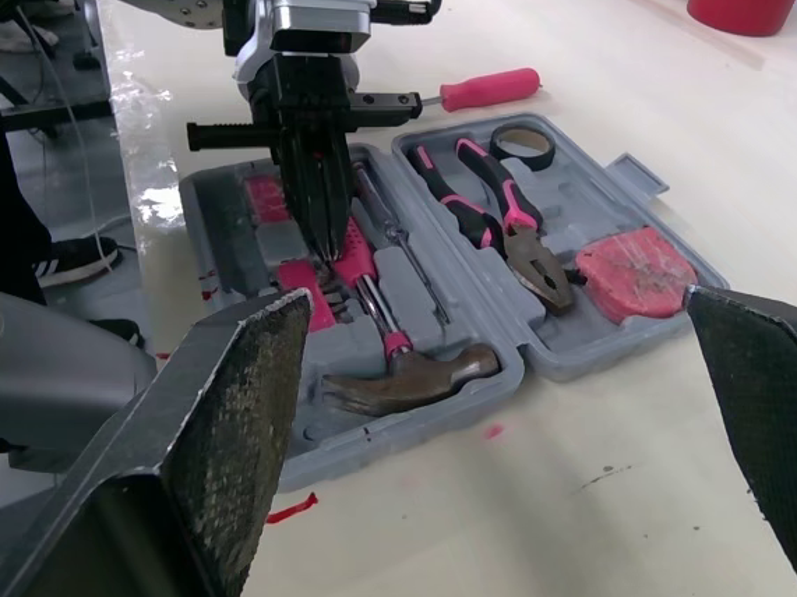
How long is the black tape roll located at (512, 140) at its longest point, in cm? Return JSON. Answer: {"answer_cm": 4.3}
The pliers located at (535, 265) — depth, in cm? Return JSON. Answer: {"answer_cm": 28.3}
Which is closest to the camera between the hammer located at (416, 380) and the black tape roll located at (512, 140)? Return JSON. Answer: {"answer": "hammer"}
